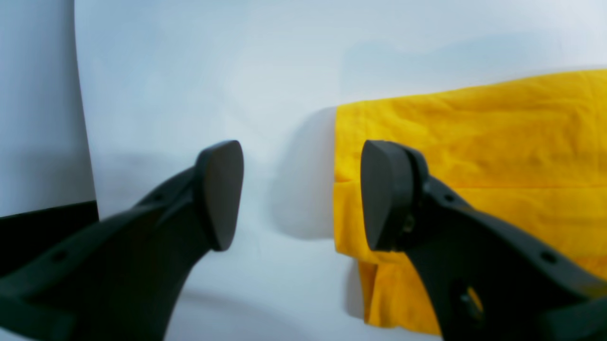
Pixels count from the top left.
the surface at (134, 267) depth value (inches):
2.5
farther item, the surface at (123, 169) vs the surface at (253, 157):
surface at (123, 169)
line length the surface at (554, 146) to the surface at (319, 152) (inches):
5.6
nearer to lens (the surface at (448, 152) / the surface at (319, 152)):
surface at (448, 152)
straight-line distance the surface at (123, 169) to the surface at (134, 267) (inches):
9.8
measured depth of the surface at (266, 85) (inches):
8.2
